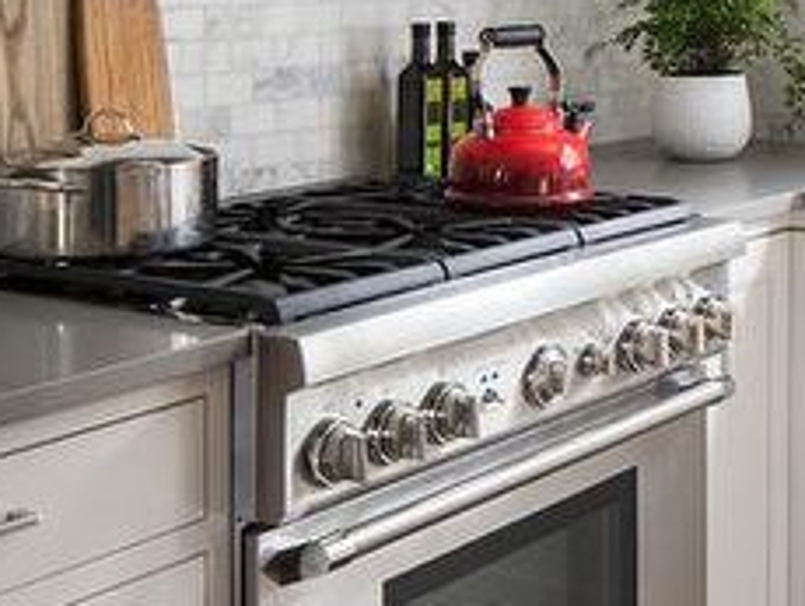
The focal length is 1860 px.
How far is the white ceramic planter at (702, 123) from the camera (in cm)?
350.8
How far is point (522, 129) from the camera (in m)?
2.77
